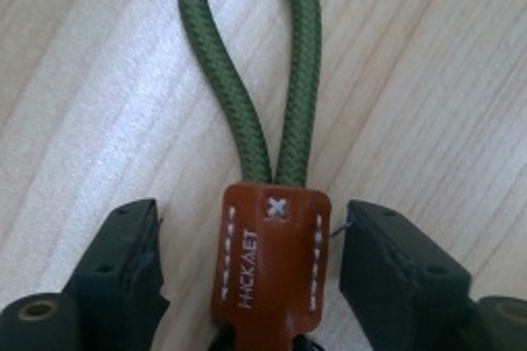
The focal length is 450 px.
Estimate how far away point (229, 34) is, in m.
0.110
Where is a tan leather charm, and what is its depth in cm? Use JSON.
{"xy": [268, 291], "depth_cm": 10.4}
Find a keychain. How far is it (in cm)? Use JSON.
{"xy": [274, 235], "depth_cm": 10.2}
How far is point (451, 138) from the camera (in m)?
0.113
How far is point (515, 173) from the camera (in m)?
0.115
